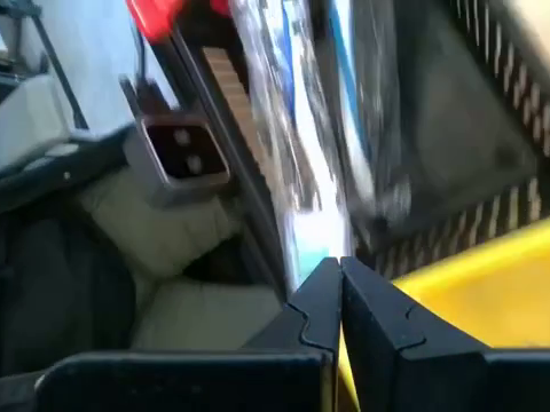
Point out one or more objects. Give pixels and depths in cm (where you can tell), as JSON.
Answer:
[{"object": "clear wrapper", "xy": [301, 172]}, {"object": "black basket", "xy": [473, 149], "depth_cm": 14.4}]

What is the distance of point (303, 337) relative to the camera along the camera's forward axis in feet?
0.200

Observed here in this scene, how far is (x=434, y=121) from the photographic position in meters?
0.153

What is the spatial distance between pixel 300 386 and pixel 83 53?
2211 mm

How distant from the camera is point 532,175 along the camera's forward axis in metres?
0.128

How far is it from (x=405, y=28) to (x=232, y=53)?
84 mm

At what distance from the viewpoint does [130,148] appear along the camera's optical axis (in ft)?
0.696

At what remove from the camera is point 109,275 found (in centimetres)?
59.3

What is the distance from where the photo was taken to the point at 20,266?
0.524 metres

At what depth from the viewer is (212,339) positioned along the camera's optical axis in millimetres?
570

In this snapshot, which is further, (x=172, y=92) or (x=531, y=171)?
(x=172, y=92)

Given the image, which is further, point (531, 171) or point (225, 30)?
point (225, 30)

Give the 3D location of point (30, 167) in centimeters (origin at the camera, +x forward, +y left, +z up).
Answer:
(58.7, 36.6, 5.8)

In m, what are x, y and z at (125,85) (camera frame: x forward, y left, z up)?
(0.232, 0.090, 0.073)

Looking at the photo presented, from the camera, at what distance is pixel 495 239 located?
13.7 centimetres

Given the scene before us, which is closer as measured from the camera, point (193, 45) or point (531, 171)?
point (531, 171)

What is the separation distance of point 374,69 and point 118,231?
1.846 ft

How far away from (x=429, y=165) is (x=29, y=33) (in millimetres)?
2641
